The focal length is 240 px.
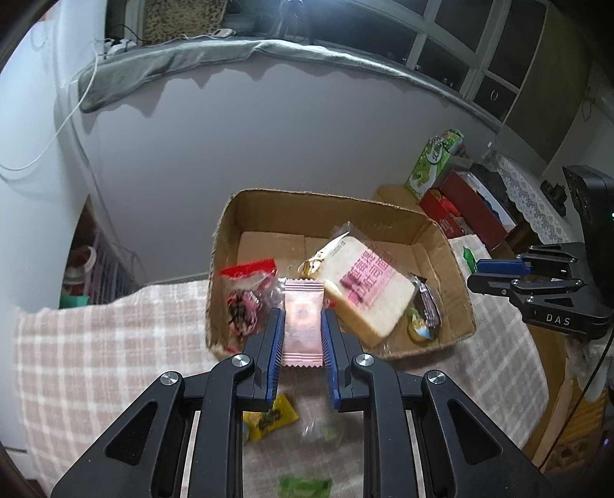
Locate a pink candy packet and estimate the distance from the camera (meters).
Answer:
[302,320], 0.121 meters

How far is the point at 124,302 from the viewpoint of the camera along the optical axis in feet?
0.640

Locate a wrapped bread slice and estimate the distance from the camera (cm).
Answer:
[365,287], 21.8 cm

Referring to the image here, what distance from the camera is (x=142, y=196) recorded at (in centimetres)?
53.0

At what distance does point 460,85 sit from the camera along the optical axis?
4.038 ft

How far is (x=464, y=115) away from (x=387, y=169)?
41.5 centimetres

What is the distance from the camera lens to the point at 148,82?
308 millimetres

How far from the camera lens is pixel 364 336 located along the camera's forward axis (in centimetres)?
20.6

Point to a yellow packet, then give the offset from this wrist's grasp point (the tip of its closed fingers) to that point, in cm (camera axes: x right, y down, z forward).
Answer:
(269, 418), offset (-2.8, 10.4, 3.3)

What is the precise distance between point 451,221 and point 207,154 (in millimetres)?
784

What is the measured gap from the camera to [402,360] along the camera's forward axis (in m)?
0.224

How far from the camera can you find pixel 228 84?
39.3cm

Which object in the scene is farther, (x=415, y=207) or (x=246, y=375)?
(x=415, y=207)

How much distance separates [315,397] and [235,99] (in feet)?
1.832

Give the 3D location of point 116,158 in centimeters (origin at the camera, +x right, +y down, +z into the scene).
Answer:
(-45.7, -23.5, 40.6)

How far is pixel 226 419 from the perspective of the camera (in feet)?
0.163

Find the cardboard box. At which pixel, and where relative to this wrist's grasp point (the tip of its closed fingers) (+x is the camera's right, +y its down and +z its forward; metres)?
[269,203], offset (-0.037, -0.090, 0.122)

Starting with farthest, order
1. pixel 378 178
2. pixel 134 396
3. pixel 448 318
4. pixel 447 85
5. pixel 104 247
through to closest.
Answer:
pixel 447 85, pixel 378 178, pixel 104 247, pixel 448 318, pixel 134 396

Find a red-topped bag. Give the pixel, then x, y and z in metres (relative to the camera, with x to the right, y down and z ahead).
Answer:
[246, 295], at (-0.045, 0.033, 0.182)

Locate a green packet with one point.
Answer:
(305, 487)

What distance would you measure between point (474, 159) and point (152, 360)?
133.8cm

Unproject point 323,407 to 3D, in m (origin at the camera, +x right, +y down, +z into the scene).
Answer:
(0.019, 0.142, 0.184)
